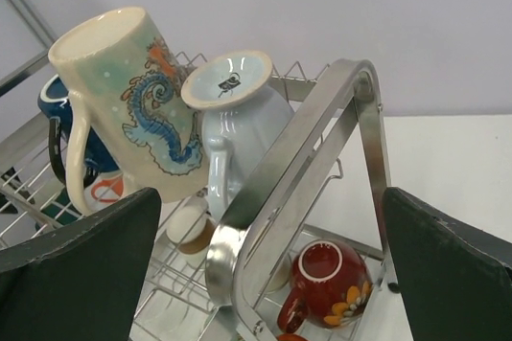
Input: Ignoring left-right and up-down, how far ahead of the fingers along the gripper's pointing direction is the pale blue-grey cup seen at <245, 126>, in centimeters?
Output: approximately 8.5 centimeters
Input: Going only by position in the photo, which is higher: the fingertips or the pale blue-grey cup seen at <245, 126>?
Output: the pale blue-grey cup seen at <245, 126>
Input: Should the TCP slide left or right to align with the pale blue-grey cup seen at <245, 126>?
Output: left
